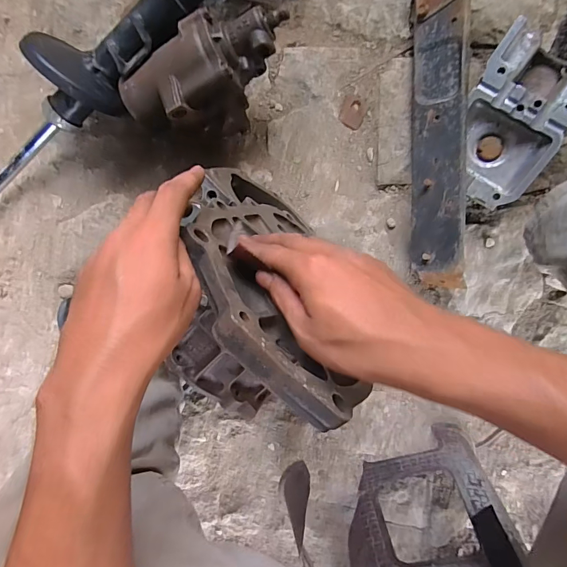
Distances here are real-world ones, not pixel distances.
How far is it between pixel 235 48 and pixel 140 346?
43.6cm

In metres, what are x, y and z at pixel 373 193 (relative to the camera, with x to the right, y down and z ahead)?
(0.141, -0.141, 0.625)

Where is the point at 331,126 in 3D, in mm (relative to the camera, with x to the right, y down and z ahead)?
(75, -242, 618)

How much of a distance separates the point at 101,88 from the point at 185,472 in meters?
0.626

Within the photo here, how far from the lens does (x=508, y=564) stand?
0.346 meters

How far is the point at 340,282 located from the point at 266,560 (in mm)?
265

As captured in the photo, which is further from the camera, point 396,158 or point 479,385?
point 396,158

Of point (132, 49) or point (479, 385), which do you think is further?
point (132, 49)

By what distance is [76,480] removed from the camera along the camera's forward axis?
182 millimetres

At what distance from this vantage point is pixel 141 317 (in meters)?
0.209

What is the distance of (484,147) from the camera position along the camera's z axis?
575 millimetres

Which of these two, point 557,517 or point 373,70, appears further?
point 373,70

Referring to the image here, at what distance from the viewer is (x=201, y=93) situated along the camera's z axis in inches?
19.51

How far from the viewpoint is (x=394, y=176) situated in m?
0.604

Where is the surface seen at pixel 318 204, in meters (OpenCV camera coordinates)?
(0.056, -0.124, 0.631)

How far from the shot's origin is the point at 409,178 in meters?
0.599

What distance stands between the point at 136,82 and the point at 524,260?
612mm

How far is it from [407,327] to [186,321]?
0.408 ft

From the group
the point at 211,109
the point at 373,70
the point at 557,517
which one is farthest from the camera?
the point at 373,70

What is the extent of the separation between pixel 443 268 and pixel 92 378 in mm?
501

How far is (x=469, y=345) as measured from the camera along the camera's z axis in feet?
0.665

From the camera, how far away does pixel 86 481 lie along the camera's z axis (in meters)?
0.183

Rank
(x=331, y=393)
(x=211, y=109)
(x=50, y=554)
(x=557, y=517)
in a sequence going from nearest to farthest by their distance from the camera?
(x=50, y=554) < (x=331, y=393) < (x=557, y=517) < (x=211, y=109)
